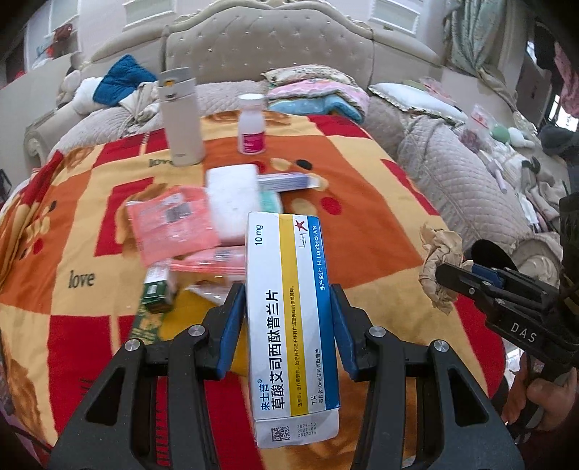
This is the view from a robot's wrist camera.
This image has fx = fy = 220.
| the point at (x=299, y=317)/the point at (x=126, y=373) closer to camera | point at (x=126, y=373) |
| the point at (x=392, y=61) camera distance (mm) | 1191 |
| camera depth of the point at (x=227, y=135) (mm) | 417 |
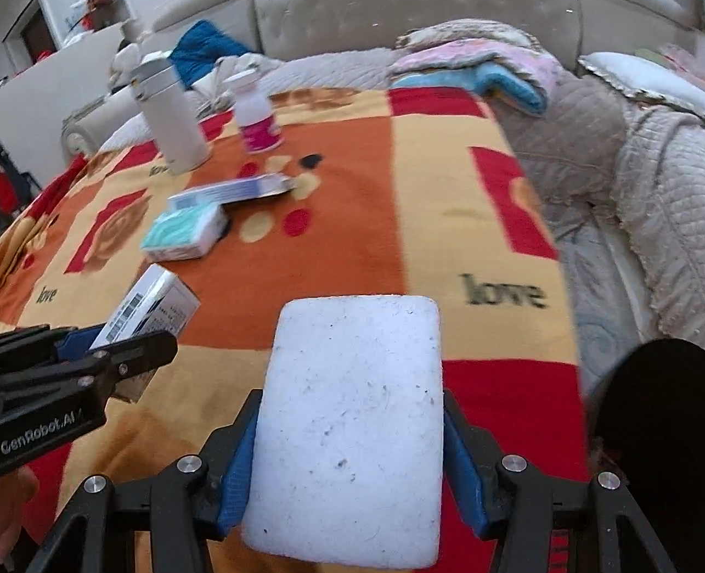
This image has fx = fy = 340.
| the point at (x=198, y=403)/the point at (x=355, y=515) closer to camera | point at (x=355, y=515) |
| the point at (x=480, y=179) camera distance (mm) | 284 |
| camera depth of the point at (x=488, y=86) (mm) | 742 |
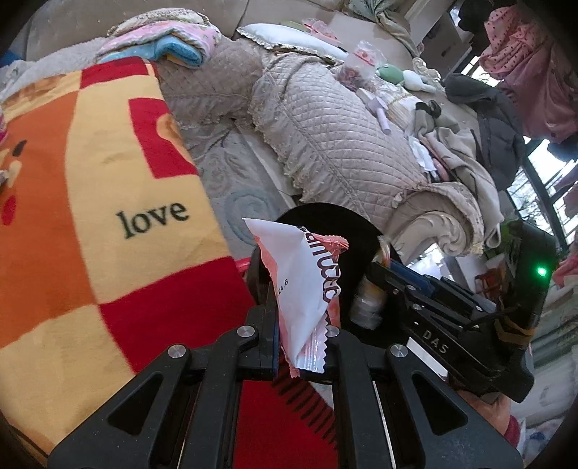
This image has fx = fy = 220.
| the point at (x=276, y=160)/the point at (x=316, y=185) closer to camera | point at (x=316, y=185) |
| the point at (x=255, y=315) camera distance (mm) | 92 |
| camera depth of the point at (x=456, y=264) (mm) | 1324 |
